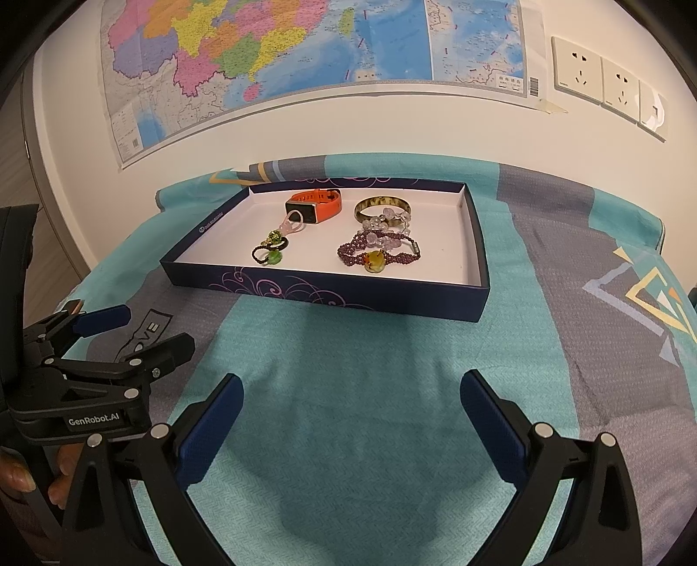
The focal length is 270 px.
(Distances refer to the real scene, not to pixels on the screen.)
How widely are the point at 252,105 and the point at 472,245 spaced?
1.316ft

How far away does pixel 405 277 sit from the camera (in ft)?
0.681

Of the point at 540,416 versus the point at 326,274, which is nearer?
the point at 540,416

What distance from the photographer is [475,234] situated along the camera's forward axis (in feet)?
0.683

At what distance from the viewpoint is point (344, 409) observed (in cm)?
13.8

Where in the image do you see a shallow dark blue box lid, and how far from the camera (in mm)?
[330, 291], 184 mm

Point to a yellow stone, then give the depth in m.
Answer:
(376, 257), 0.211 m

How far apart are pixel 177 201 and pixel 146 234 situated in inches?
5.05

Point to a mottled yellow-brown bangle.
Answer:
(381, 207)

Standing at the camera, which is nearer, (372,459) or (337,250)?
(372,459)

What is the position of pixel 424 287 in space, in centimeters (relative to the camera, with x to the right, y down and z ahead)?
(4.5, -0.8, 15.8)

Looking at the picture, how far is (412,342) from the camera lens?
16.4 cm

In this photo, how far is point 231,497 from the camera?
0.102 m

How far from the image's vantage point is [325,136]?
350mm

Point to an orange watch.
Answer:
(315, 207)

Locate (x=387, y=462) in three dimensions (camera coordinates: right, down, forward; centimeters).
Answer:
(1.9, 8.0, 11.4)

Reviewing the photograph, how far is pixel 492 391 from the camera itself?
0.085m

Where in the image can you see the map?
(261, 65)

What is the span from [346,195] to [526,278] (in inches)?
8.92

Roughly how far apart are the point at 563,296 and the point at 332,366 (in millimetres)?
195

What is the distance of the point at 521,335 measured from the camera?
154mm
